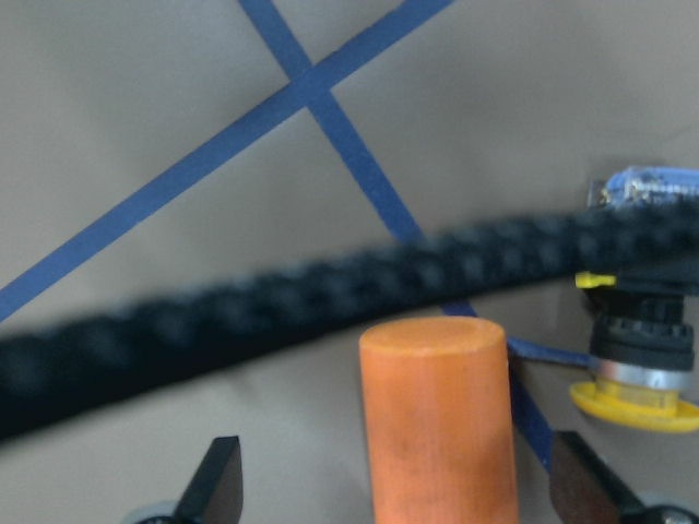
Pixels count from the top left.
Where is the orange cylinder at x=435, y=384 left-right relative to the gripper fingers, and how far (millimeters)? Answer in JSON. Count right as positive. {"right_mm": 11}
